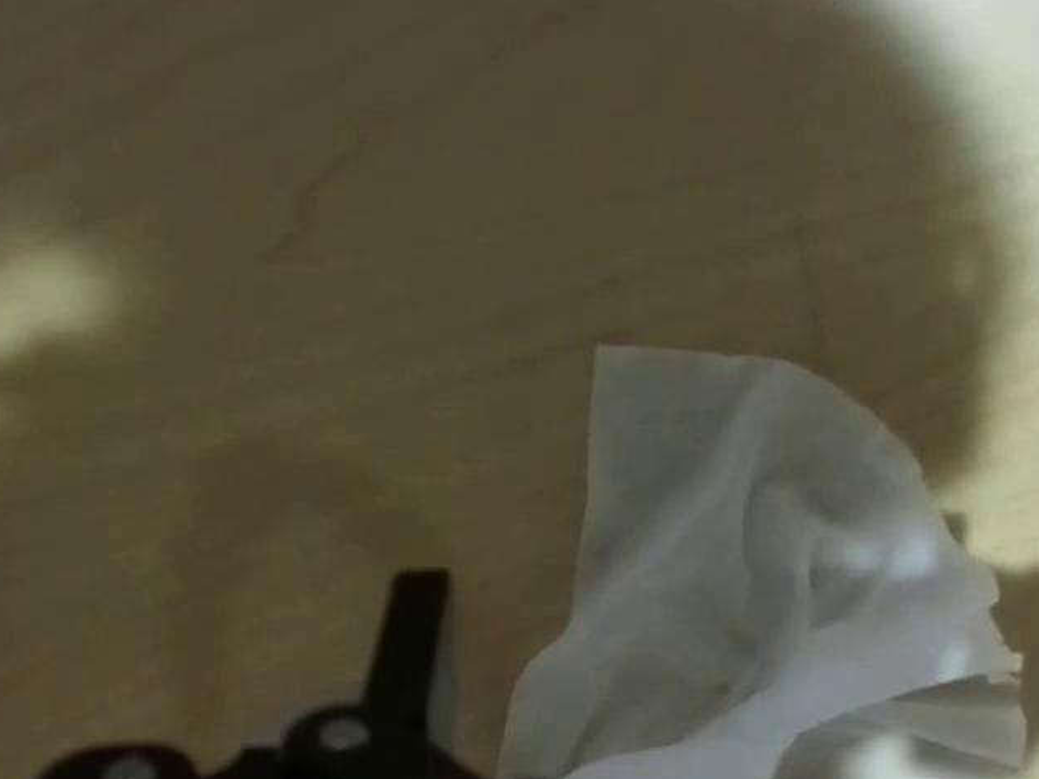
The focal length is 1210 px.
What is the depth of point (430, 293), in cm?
22.6
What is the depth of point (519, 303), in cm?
22.6
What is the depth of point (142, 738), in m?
0.262
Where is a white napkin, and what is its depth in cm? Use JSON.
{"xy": [764, 702], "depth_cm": 21.9}
